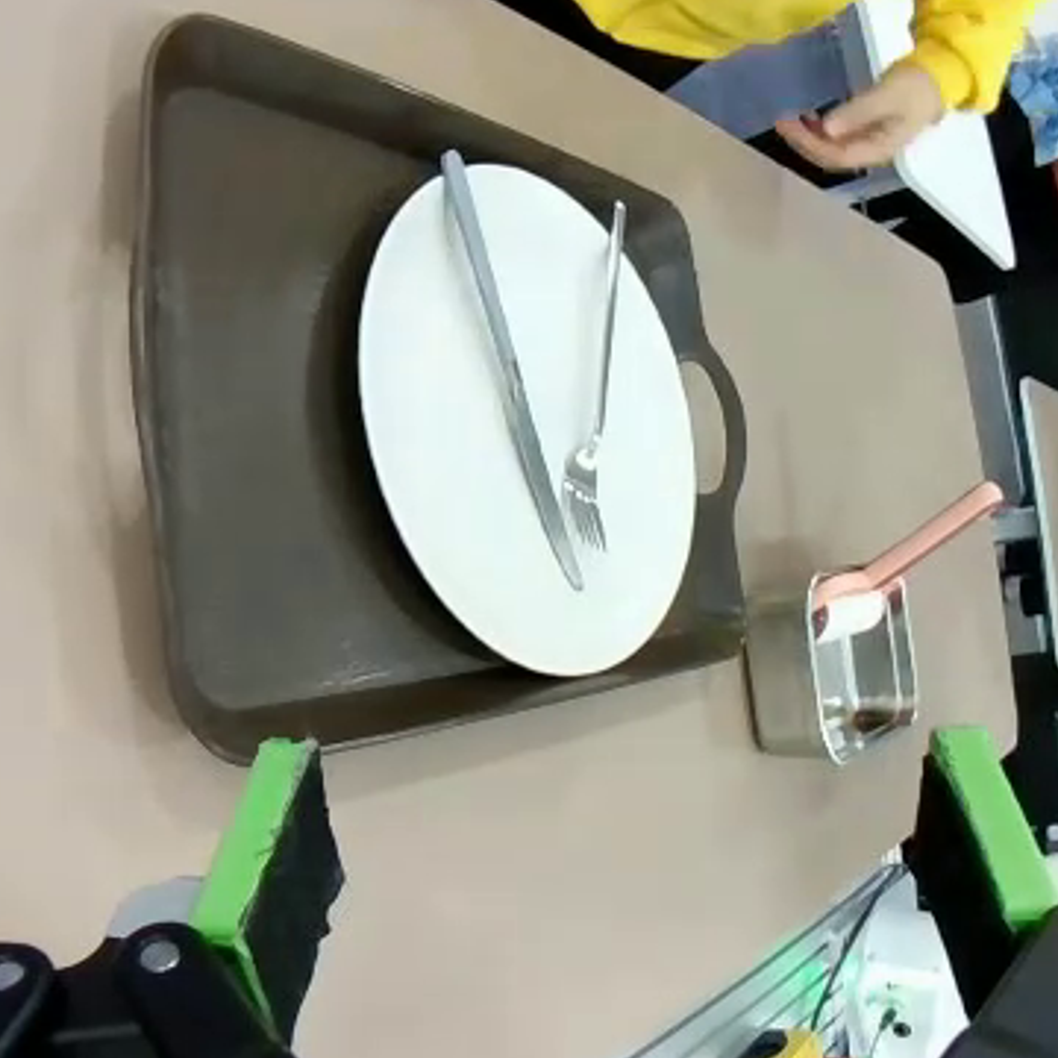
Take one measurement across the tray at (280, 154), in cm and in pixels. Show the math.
Real size ≈ 28.1 cm
Opposite edges: (399, 85), (477, 715)
Size in the image = √((477 − 399)² + (715 − 85)²) = 635 px
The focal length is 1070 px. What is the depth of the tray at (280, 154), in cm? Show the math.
Depth = focal length × real size / size in the image = 1070 × 28.1 / 635 = 47.3 cm
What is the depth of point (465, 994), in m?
0.435
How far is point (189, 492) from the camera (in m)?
0.373
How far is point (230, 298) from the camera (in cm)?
40.2
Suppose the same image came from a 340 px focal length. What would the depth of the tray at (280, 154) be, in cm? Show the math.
Depth = focal length × real size / size in the image = 340 × 28.1 / 635 = 15.0 cm
